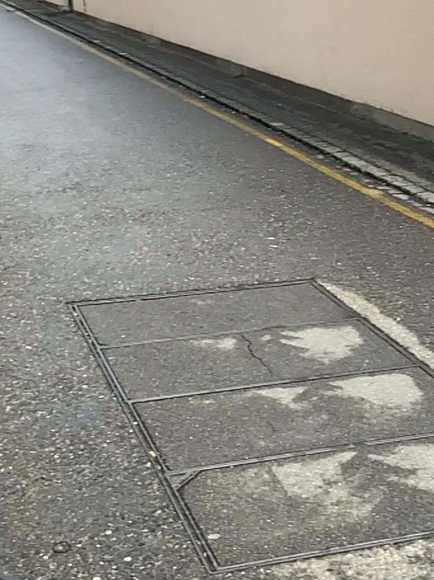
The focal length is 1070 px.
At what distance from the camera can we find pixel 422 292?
490 centimetres

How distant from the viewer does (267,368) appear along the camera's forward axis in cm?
408

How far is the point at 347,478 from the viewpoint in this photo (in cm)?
325

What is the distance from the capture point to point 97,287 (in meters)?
4.98

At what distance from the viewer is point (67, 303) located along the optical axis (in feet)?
15.7

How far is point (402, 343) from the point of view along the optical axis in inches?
170

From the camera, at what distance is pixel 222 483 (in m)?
3.23

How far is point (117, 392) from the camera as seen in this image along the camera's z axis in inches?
152

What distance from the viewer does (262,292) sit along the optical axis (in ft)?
16.1
